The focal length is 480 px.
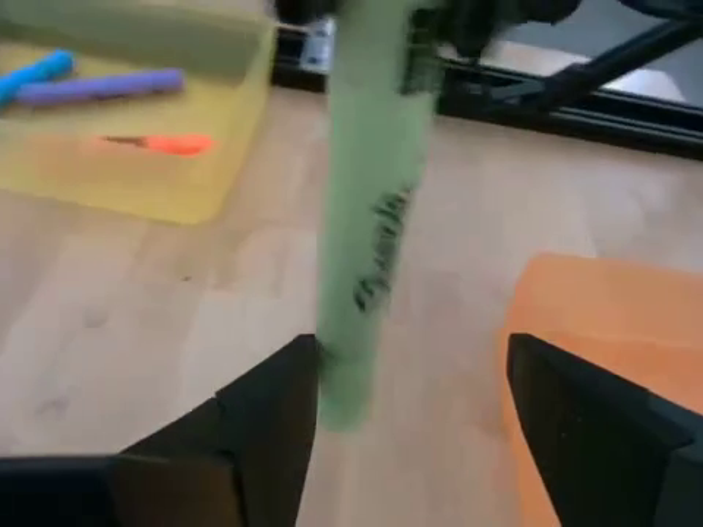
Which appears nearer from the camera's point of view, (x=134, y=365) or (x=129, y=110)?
(x=134, y=365)

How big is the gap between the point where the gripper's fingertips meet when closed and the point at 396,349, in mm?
183

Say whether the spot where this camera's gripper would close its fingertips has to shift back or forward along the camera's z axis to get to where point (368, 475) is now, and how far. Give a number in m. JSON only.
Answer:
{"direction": "forward", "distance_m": 0.131}

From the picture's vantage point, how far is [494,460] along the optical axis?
255 millimetres

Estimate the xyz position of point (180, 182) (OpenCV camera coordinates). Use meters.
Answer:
(-0.106, -0.050, 0.298)

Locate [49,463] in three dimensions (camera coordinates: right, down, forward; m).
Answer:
(-0.023, 0.015, 0.037)

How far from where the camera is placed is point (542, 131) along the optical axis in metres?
0.461

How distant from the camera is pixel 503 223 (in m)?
0.373

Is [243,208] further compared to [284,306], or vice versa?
[243,208]

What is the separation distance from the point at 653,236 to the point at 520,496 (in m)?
0.269

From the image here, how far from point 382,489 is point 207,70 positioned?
0.368 metres

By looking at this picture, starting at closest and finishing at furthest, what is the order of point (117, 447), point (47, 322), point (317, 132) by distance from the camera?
point (117, 447) < point (47, 322) < point (317, 132)

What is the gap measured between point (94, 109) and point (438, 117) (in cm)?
29.2

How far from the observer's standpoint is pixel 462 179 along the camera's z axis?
398 mm

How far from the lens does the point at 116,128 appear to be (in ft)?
1.188

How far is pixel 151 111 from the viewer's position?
38.0cm

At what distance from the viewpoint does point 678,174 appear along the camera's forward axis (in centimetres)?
45.9

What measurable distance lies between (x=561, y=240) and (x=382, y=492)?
9.60 inches

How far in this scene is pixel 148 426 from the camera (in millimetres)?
239

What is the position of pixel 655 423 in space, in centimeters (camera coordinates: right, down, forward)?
(4.2, 2.2, 6.3)

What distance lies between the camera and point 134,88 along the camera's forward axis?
384 millimetres

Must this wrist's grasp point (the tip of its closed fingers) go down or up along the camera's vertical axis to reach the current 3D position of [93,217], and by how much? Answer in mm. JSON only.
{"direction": "up", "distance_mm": 50}

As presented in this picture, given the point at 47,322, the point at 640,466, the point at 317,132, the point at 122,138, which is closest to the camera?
the point at 640,466

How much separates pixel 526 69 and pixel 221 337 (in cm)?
44.6

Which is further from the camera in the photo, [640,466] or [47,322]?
[47,322]

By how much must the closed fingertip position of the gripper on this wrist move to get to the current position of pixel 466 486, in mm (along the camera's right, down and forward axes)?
(47, 97, 135)

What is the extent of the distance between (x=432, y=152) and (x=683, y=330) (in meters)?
0.232
